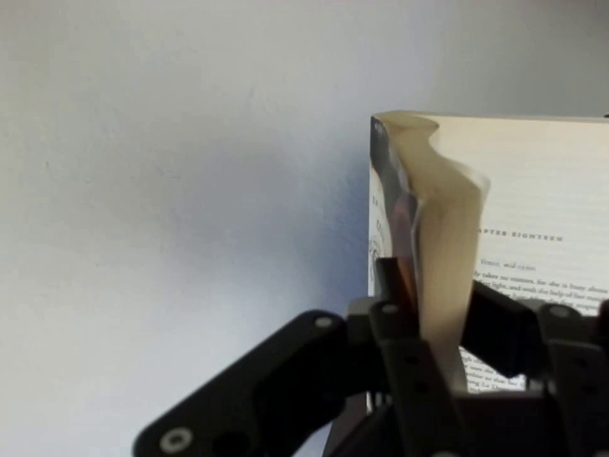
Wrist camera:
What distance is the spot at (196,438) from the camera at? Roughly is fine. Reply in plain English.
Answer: The camera is 84 mm from the spot at (196,438).
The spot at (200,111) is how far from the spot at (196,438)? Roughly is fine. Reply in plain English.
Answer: roughly 639 mm
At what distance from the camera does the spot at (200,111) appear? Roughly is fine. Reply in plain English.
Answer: Depth: 675 mm.
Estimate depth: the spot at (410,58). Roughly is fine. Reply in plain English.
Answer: The camera is 777 mm from the spot at (410,58).
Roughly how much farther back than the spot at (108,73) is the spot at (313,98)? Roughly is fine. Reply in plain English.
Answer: 108 mm more distance.
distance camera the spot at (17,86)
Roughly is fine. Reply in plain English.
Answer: Somewhere near 588 mm.
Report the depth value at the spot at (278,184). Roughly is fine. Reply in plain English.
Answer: The camera is 742 mm from the spot at (278,184).
